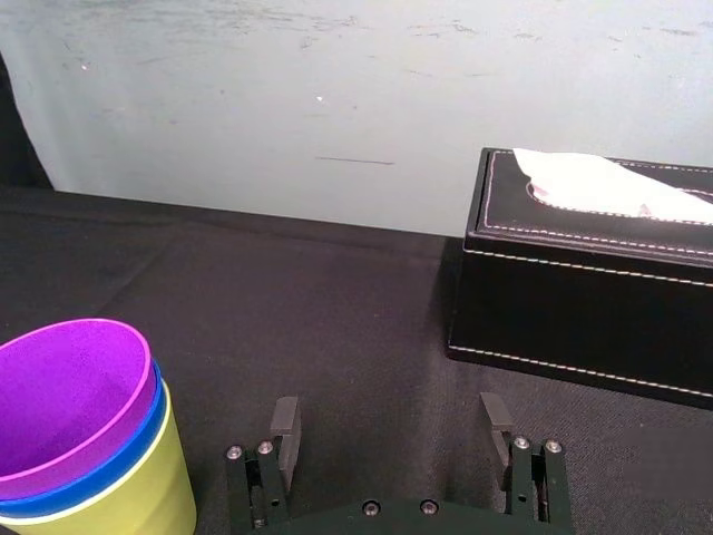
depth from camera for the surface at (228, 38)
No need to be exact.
The depth is 61 centimeters.
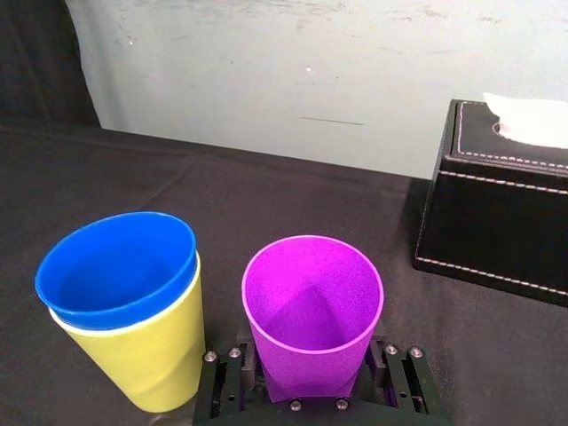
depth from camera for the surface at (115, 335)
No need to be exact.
The depth is 13 centimeters.
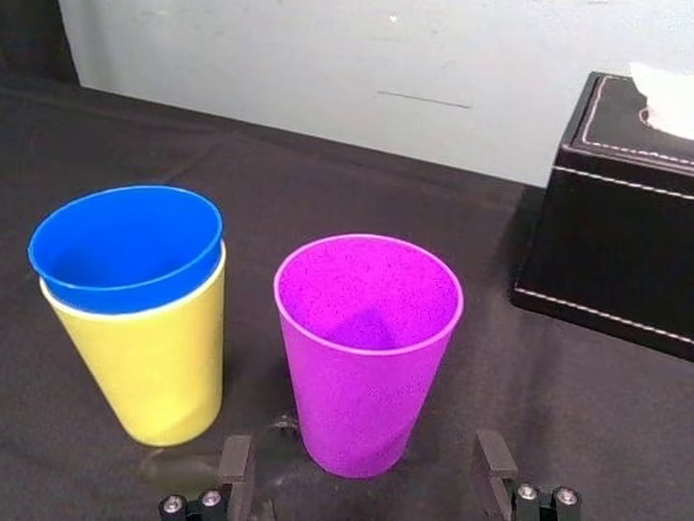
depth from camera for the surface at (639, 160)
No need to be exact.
The depth is 24 centimeters.
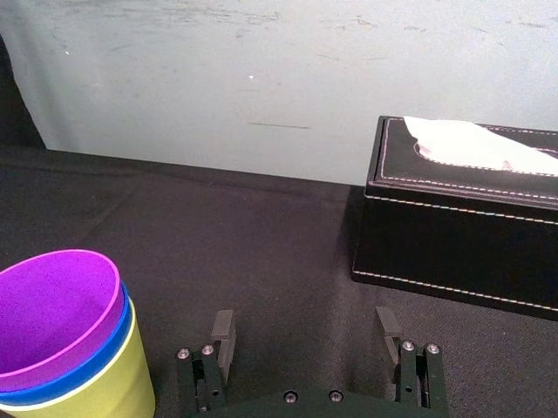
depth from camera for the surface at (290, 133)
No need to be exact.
The depth is 66 centimeters.
